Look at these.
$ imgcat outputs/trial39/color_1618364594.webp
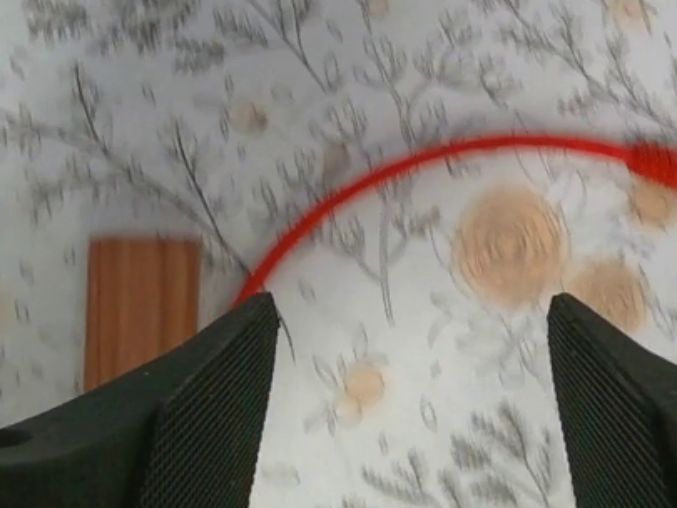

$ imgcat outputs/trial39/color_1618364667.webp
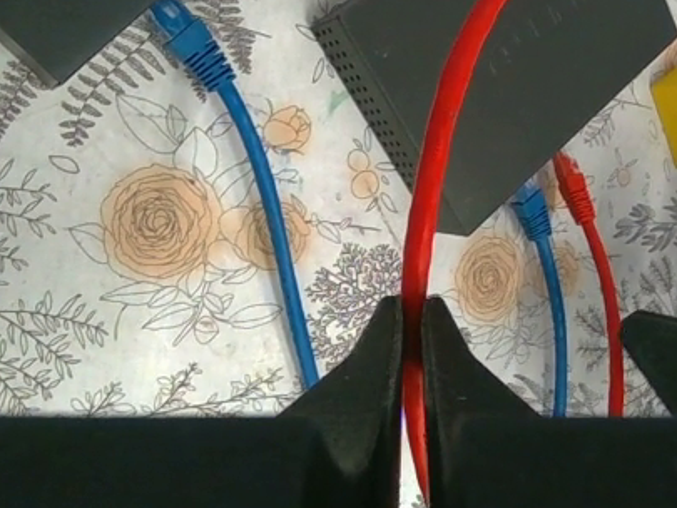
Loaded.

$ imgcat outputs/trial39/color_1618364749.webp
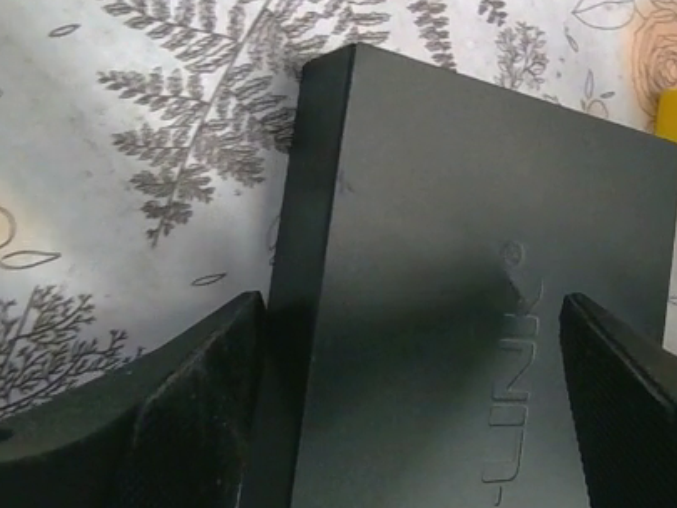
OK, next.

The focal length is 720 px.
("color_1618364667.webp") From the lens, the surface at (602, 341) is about 35.8 centimetres away.
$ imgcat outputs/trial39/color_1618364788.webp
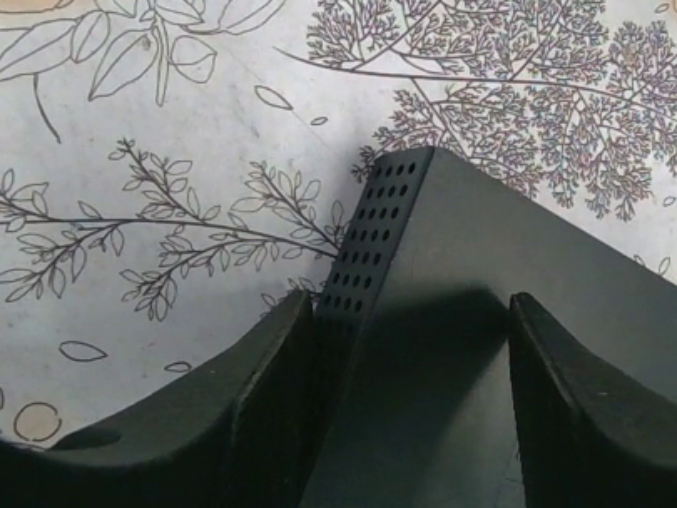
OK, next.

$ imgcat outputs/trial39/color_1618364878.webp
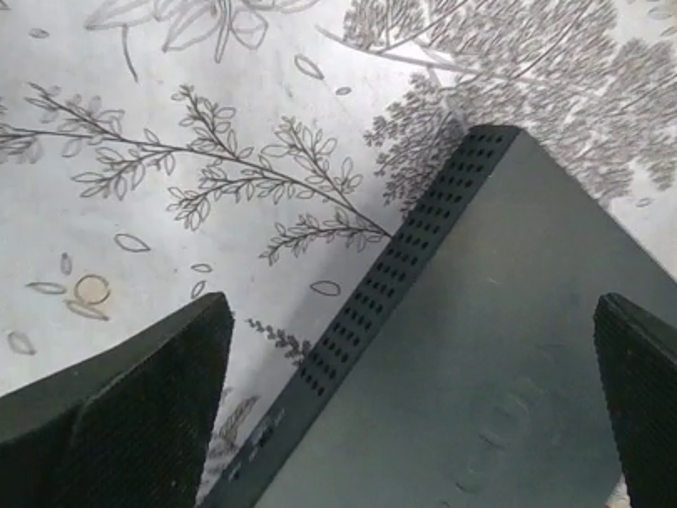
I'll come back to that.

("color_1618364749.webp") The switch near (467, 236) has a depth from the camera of 14.4 centimetres.
